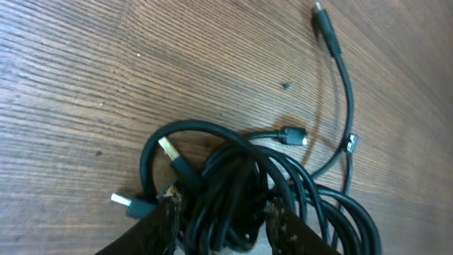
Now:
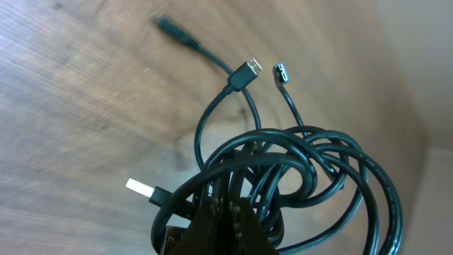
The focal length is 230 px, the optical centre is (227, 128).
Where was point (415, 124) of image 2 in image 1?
out of view
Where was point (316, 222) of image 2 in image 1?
[392, 201]
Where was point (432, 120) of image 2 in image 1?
out of view
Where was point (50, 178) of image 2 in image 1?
[40, 243]
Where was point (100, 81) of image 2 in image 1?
[71, 89]
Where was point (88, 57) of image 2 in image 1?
[42, 55]
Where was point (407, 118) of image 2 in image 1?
out of view
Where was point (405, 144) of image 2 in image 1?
out of view
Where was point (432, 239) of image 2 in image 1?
out of view
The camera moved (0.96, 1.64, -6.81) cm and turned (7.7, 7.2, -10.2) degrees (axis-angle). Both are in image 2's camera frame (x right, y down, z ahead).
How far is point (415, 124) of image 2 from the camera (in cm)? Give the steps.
In image 1: out of view, so can't triangulate
Estimated depth ≈ 63.4 cm
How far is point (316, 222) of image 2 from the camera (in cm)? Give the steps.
In image 1: (392, 201)
Lens distortion: small
Corrected for the turn = (392, 201) rotated by (-7.7, -7.2, 10.2) degrees = (342, 255)
Shift in y = 255 - 222 = 33 px
Pixels from centre = 255 - 128 = 127 px
Depth = (focal length * move down - pixels from centre * move ahead) / shift = (230 * 1.64 - 127 * (-6.81)) / 33 = (377.2 - (-864.87)) / 33 = 1242.07 / 33 = 37.6 cm
